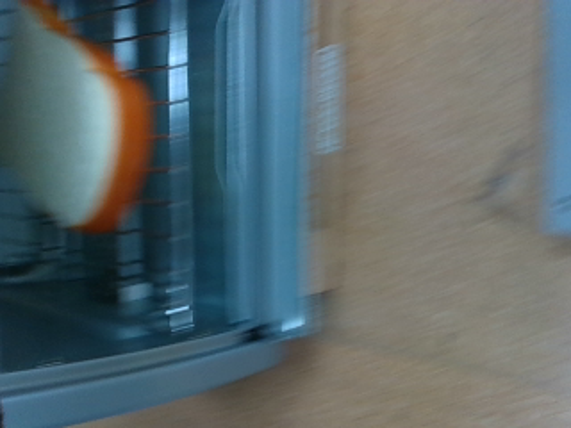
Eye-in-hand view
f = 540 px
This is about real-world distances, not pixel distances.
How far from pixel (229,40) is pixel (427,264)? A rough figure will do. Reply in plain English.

The real-world distance between pixel (427,264) and pixel (229,40) is approximately 183 mm.

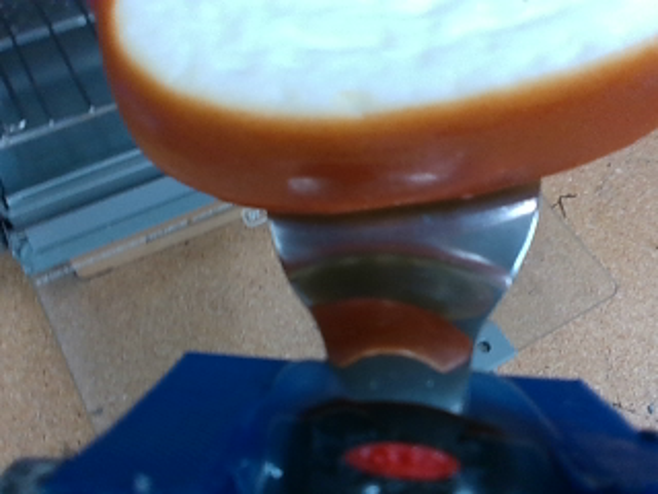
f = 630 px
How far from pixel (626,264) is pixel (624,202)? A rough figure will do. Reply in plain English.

The real-world distance between pixel (624,202) and pixel (626,264) is approximately 51 mm.

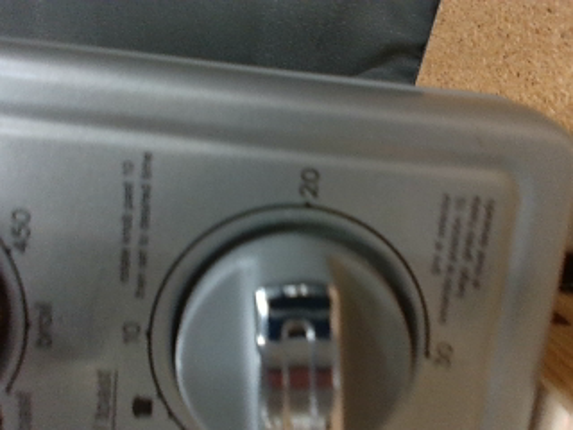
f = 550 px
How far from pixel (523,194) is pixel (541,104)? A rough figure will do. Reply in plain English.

The real-world distance between pixel (541,104) and pixel (523,194) is approximately 146 mm.

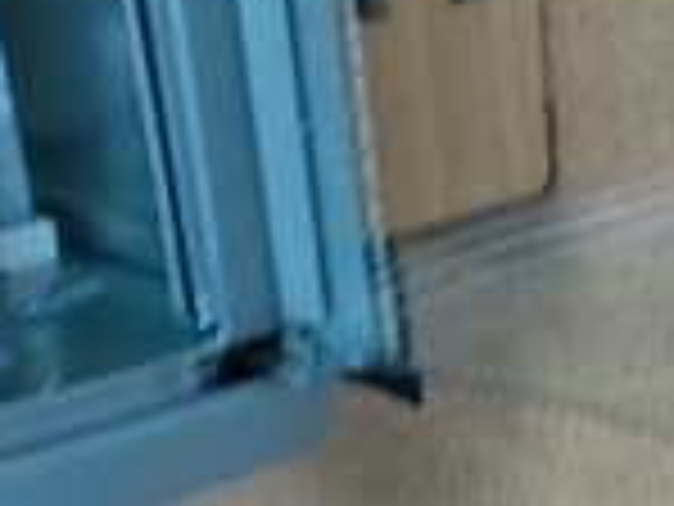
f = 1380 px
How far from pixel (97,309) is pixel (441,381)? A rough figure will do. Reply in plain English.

The real-world distance between pixel (441,381) and pixel (97,309) is approximately 104 mm.

